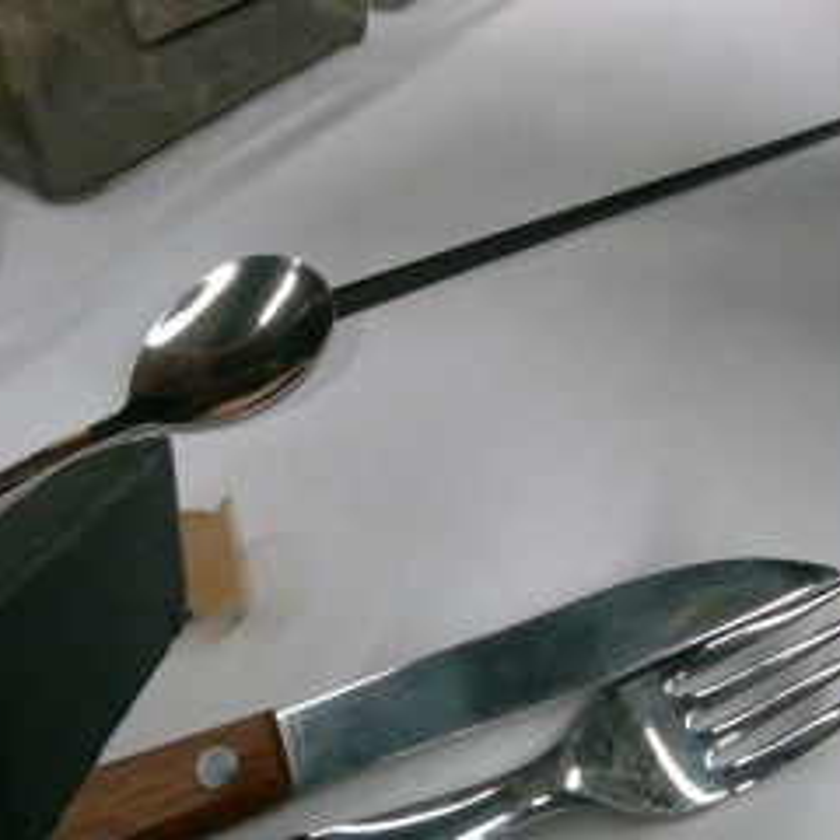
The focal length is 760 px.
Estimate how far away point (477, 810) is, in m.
0.115
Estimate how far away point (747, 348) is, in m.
0.197
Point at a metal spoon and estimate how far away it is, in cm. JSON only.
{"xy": [232, 341], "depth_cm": 17.0}
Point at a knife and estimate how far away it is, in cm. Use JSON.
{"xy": [194, 785], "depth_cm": 11.2}
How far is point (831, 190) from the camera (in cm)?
25.2
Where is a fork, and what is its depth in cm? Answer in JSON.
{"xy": [642, 761], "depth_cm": 12.1}
